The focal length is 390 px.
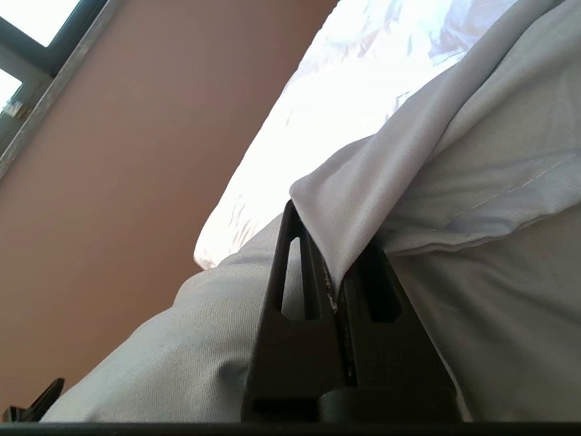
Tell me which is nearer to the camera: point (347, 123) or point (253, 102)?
point (347, 123)

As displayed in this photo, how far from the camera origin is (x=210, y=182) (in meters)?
2.057

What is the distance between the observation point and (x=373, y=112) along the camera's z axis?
90.1cm

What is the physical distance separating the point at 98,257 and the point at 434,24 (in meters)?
1.678

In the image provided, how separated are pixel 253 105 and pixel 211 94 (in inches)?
9.52

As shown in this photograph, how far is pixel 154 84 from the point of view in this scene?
180.6cm

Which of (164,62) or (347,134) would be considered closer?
(347,134)

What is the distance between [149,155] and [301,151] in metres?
1.098

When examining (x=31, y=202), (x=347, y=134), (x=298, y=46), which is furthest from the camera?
(x=298, y=46)

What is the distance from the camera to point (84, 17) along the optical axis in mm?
1656

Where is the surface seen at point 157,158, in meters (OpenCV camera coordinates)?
(-0.637, -0.286, 1.883)

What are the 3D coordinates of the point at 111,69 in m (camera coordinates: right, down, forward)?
(-0.778, -0.644, 1.699)

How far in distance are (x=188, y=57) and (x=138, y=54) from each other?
0.230 m

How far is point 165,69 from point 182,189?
0.569m

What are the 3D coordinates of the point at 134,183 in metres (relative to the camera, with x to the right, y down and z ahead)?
(-0.736, -0.163, 1.846)

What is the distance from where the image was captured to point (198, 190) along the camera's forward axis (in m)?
2.028

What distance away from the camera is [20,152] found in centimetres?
158.3

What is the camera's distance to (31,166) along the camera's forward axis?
161.1 centimetres

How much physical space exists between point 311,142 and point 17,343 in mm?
1612

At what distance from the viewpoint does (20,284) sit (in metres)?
1.671

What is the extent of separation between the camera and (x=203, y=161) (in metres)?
2.009

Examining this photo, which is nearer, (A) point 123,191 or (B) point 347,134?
(B) point 347,134

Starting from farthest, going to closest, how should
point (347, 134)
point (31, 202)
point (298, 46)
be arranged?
point (298, 46), point (31, 202), point (347, 134)
